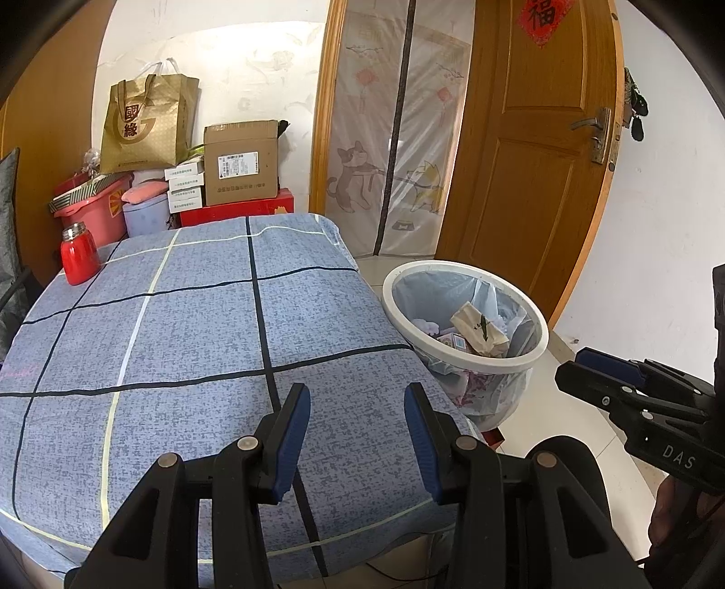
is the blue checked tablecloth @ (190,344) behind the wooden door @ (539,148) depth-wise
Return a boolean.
false

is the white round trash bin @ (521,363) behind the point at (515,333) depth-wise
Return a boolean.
false

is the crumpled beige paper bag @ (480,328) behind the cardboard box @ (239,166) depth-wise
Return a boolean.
false

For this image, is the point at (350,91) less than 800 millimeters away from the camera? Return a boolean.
false

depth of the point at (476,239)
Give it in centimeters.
124.3 centimeters

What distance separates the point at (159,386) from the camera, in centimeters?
19.7 centimeters

